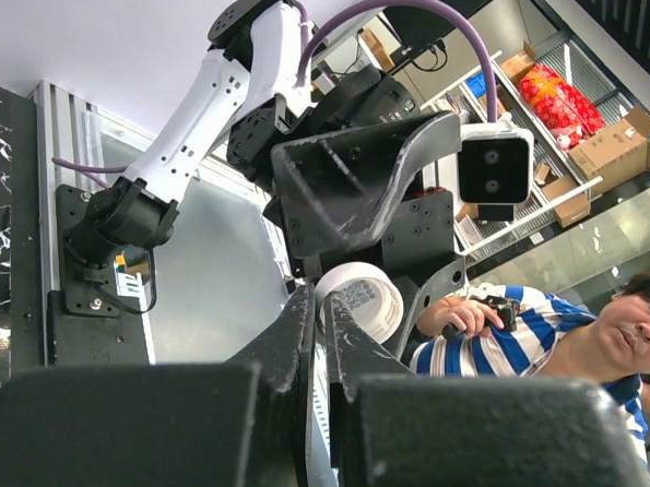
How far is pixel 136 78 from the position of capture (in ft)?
2.446

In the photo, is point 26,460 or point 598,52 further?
point 598,52

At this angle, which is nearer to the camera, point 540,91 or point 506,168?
point 506,168

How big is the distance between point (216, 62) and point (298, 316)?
1.588 ft

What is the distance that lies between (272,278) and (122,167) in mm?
434

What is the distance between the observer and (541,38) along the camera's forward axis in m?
3.759

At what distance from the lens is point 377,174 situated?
0.647 feet

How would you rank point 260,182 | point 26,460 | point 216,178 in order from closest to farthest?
1. point 26,460
2. point 260,182
3. point 216,178

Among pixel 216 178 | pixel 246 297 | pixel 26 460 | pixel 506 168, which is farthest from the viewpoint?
pixel 216 178

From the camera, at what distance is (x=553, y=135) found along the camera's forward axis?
3.408m

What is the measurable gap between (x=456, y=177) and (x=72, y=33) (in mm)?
654

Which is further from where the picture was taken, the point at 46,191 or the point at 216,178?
the point at 216,178

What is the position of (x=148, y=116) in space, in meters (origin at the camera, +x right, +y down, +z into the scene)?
(-0.346, -0.249, 0.830)

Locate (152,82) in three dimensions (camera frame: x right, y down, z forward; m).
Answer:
(-0.313, -0.292, 0.768)

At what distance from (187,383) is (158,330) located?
0.625 m

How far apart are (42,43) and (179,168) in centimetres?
34.5

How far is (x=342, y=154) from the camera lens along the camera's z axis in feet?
0.697

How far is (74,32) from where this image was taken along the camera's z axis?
63.8 centimetres

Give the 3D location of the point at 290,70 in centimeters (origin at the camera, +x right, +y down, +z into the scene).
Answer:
(-3.5, -17.2, 42.2)

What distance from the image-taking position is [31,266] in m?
0.507

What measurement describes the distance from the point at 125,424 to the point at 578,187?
12.385 feet

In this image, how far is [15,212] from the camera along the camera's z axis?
0.528m

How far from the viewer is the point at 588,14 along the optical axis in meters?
3.642
